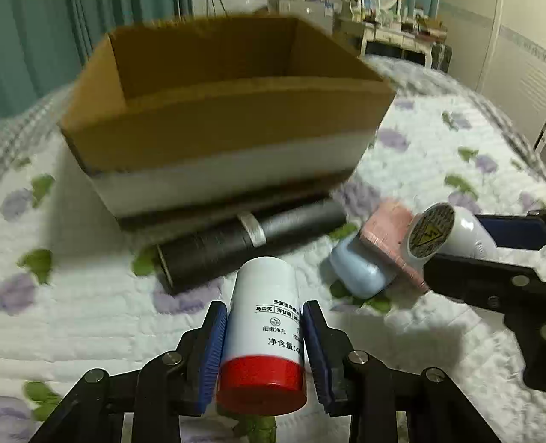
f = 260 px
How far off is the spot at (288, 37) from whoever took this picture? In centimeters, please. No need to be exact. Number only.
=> 26
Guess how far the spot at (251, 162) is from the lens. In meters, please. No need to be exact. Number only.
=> 0.17
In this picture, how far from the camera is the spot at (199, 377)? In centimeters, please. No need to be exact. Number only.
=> 7
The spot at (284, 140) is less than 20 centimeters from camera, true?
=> yes
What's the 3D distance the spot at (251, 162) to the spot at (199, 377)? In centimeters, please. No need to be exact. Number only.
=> 13
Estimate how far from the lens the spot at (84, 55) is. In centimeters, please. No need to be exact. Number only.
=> 132
